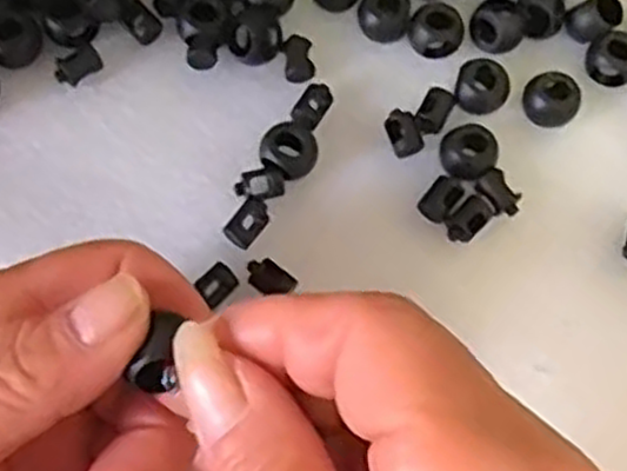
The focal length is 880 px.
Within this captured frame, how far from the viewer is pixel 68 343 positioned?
0.179 metres

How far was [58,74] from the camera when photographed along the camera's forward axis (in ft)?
0.892

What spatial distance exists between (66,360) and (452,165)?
14.0 cm

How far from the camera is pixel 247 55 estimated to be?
27.8cm

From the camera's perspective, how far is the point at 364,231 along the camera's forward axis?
265 millimetres

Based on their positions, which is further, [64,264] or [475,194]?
[475,194]

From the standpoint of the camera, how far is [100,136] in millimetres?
274

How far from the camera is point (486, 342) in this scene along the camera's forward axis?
0.259 m

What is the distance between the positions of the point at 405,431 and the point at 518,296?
0.133 metres

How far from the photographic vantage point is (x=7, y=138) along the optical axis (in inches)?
10.68

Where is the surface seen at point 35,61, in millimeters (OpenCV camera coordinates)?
(-87, -55, 275)

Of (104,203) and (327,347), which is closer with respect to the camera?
(327,347)

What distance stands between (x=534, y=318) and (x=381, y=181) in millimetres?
61

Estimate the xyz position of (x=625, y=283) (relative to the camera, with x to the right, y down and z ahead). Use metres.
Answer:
(0.093, 0.014, 0.269)

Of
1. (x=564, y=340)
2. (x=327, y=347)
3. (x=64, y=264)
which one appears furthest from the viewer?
(x=564, y=340)

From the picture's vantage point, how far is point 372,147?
27.6cm

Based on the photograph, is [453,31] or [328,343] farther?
[453,31]

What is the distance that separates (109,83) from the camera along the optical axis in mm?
279

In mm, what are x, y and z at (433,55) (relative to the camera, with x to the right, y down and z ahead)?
(39, -58, 287)

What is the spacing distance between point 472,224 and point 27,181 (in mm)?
137

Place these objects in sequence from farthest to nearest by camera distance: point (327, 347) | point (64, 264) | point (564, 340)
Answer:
point (564, 340) > point (64, 264) > point (327, 347)

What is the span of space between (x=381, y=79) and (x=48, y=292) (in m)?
0.138

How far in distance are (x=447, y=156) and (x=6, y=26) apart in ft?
0.461
